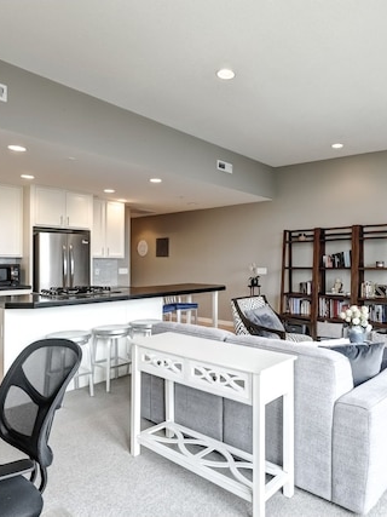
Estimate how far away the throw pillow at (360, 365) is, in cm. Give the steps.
Opposite edges: (329, 348), (385, 348)
Physical span ~ 34.4 cm
Span in the image = 385 - 329 = 56 px
Focal length ~ 370 px
Depth = focal length * physical span / span in the image = 370 * 34.4 / 56 = 227.3 cm
